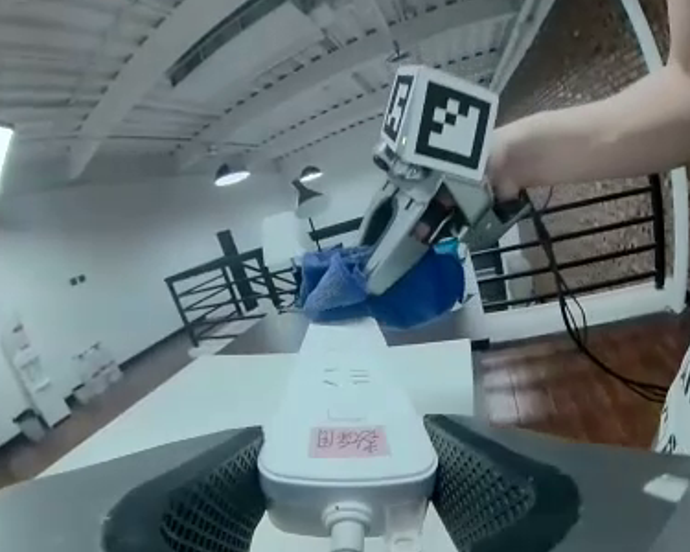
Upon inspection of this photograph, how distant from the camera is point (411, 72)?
17.0 cm

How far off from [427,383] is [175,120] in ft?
14.24

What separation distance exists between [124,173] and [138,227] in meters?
0.86

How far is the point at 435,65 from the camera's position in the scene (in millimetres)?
3916

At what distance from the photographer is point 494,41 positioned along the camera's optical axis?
3.25 meters

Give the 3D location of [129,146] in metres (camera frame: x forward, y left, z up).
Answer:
(3.157, 3.104, 1.879)

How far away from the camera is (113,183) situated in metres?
3.26

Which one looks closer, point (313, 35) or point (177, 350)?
point (313, 35)

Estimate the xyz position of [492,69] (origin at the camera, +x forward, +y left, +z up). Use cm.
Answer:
(386.8, -261.2, 361.3)

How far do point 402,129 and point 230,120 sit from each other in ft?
14.65

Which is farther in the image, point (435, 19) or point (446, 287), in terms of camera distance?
point (435, 19)

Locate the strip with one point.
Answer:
(346, 431)

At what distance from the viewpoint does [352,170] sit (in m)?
5.25

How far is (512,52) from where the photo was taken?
109.80 inches

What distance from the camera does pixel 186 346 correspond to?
3.45 m

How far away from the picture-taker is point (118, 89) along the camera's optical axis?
72.80 inches

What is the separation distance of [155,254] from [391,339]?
175.67 inches

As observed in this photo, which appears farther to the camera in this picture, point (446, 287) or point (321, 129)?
point (321, 129)
